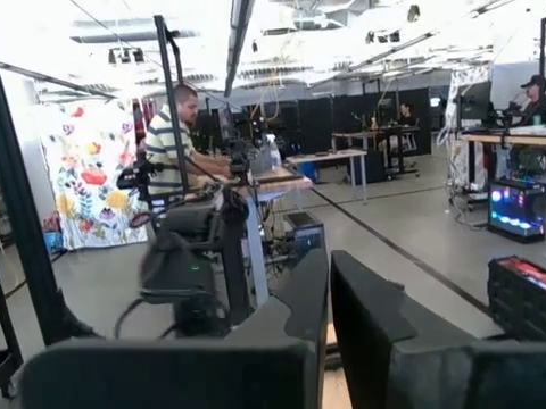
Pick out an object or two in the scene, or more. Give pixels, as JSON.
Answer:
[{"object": "striped shirt", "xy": [167, 136]}]

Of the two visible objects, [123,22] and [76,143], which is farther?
[123,22]

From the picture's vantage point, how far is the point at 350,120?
18.138ft

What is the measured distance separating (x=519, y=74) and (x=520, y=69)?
0.044 m

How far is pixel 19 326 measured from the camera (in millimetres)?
2813

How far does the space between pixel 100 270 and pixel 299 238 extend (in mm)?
2238

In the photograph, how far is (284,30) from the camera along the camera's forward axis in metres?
5.209

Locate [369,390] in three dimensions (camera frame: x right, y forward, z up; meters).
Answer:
(0.018, 0.069, -0.035)

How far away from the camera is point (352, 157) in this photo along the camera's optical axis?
540.2cm

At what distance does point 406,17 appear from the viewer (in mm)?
5115

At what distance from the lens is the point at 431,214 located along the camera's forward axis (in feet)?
13.580

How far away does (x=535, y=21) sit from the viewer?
13.065ft

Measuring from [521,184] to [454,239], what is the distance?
2.418 feet

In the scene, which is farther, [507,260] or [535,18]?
[535,18]

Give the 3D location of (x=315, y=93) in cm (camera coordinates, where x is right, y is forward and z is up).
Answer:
(64.8, 550.9, 166.6)

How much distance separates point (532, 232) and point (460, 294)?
3.962 feet

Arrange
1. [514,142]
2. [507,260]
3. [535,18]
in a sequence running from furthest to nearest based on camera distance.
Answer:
[535,18], [514,142], [507,260]

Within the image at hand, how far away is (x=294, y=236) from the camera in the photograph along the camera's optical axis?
2772 millimetres
